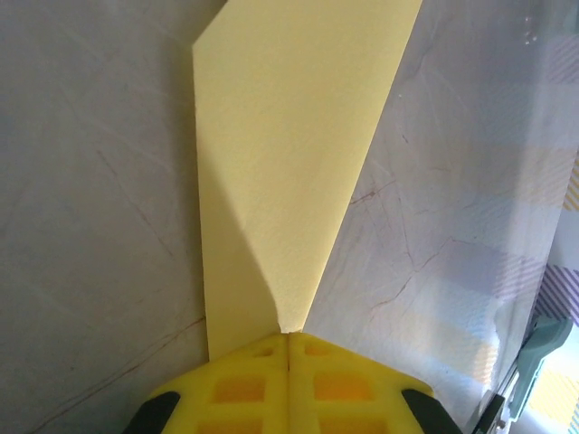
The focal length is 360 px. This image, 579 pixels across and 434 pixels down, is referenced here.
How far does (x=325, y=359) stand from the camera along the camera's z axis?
0.075 m

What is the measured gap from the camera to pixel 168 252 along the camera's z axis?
0.211 ft

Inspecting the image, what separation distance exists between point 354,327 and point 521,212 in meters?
0.235

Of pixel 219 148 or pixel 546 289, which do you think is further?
pixel 546 289

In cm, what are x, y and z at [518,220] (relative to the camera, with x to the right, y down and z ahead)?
(18.6, 0.2, 28.0)

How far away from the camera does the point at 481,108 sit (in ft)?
0.531

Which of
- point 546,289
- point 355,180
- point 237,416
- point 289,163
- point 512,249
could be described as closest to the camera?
point 237,416

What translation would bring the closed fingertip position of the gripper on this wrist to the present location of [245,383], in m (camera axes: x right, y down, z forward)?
(-0.009, -0.002, -0.021)

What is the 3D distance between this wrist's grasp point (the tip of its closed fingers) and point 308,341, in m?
0.012

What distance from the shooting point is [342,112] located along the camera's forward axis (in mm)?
88

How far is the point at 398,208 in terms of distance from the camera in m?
0.125

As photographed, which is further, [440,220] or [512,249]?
[512,249]

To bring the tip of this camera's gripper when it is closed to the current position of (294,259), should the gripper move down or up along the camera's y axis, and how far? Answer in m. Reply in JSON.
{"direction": "up", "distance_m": 0.025}

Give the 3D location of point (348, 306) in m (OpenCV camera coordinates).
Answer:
(0.021, 0.029, 0.116)

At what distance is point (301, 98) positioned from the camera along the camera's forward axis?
3.01 inches

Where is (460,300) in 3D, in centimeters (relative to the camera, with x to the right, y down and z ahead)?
(10.5, 4.9, 21.1)

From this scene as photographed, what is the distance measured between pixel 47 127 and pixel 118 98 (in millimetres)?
11

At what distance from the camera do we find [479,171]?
0.590ft

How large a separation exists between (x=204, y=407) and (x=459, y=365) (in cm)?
24.5

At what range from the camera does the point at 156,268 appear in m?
0.063

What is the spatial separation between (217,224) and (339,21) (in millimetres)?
53

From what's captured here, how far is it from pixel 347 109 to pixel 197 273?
0.054 m

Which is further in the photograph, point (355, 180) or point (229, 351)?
point (355, 180)

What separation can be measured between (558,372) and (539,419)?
0.094m

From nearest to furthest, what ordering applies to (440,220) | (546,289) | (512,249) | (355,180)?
(355,180), (440,220), (512,249), (546,289)

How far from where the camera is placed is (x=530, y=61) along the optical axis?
0.201 metres

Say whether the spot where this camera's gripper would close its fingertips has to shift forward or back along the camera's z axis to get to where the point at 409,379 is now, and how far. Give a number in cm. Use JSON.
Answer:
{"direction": "back", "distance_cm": 2.5}
